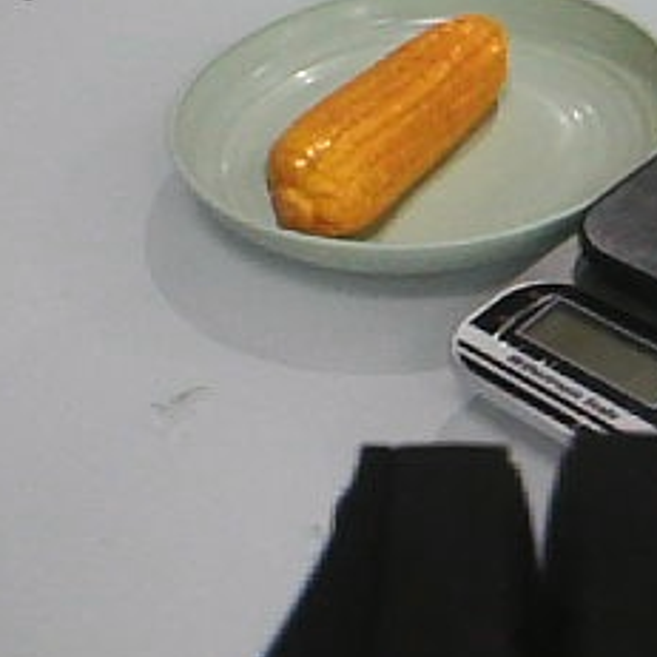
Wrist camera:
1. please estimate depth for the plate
57 cm
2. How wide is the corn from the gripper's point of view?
4 cm
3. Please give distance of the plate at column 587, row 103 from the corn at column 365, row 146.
12 cm
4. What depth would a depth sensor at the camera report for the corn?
49 cm
